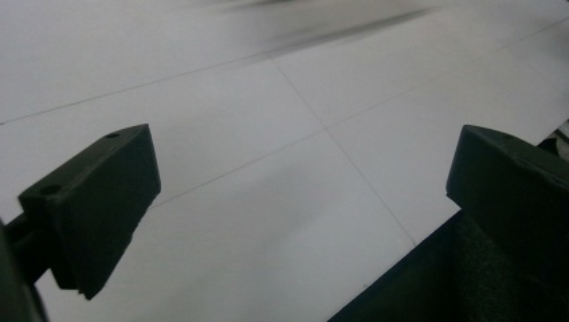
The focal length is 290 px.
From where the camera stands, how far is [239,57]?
9.90 inches

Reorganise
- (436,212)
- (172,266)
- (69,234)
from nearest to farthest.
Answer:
(69,234), (172,266), (436,212)

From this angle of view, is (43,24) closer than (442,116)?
Yes

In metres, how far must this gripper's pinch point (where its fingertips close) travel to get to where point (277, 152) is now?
0.104

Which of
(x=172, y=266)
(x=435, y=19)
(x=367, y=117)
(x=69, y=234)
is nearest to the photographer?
(x=69, y=234)

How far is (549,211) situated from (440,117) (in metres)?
0.235

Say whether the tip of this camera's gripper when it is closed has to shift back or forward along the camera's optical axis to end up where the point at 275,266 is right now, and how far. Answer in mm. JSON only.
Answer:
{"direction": "forward", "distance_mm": 63}

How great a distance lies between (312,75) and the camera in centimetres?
26.0

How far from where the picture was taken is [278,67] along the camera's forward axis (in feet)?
0.837

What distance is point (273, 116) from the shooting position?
0.227 meters

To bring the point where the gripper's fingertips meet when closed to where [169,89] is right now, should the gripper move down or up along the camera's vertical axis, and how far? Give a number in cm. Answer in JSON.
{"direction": "up", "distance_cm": 4.9}

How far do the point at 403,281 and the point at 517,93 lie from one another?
27.3cm

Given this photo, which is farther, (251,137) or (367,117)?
(367,117)

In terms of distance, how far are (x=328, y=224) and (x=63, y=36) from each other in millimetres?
242

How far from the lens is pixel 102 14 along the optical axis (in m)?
0.242

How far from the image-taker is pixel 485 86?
1.025 ft

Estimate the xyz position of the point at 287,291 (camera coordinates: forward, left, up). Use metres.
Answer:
(0.166, -0.002, -0.075)

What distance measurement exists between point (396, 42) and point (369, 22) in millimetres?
38

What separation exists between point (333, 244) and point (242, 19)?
222 millimetres

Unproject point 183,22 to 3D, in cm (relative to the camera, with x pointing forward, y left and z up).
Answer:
(25.9, 9.1, 12.4)

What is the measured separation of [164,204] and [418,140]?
8.13 inches

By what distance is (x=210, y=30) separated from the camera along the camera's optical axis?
0.854 ft

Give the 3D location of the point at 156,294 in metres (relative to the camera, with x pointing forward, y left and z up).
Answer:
(0.150, 0.066, -0.069)

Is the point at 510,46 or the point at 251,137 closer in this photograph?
the point at 251,137

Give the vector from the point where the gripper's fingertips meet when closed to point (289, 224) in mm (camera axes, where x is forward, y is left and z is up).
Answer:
(78, 2, -45)

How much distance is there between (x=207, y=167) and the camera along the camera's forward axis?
0.633 feet

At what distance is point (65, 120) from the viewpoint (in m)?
0.187
